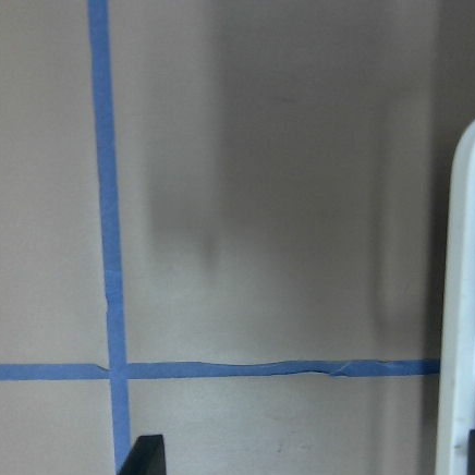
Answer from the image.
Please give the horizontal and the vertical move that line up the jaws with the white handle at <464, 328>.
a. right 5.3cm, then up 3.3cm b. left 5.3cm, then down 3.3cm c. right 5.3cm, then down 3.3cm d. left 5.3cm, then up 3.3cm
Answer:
a.
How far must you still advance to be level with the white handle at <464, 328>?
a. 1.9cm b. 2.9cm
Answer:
a.
